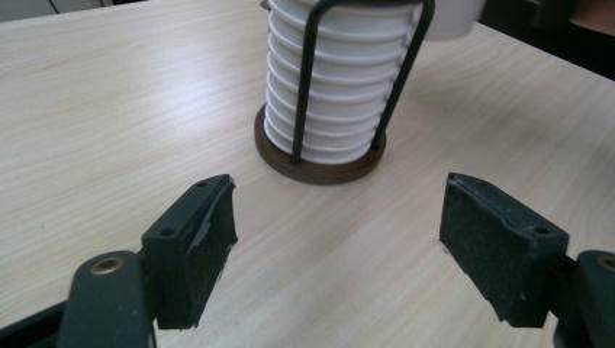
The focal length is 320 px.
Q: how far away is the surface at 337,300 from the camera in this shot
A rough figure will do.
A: about 17 cm
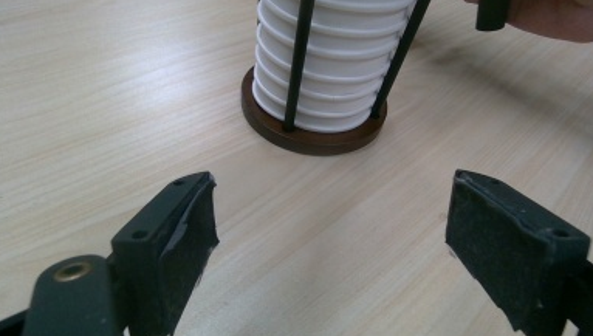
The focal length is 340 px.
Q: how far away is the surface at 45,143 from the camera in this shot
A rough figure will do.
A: about 20 cm
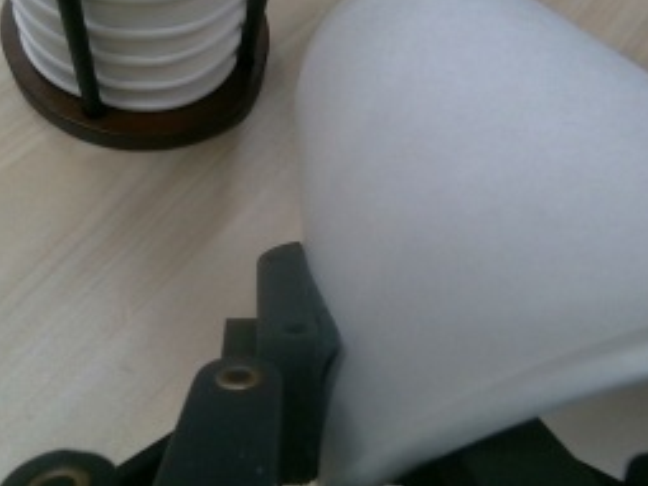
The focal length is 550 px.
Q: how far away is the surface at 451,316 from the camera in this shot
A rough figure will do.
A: about 7 cm
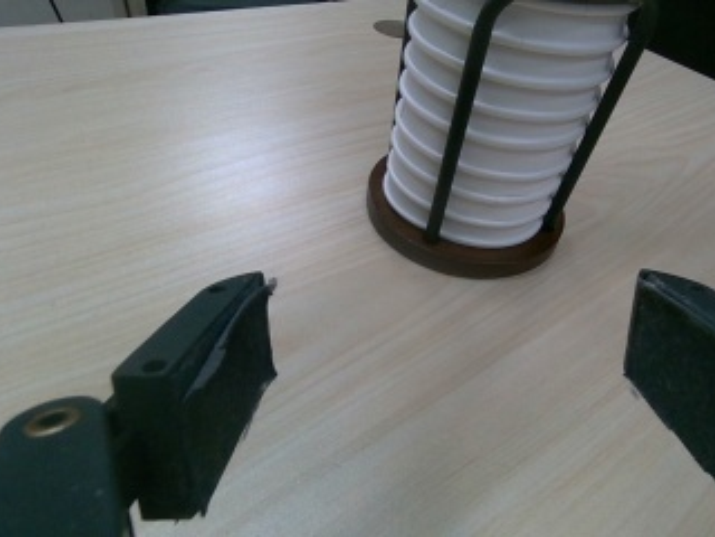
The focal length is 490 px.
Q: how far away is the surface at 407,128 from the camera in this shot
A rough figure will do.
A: about 21 cm
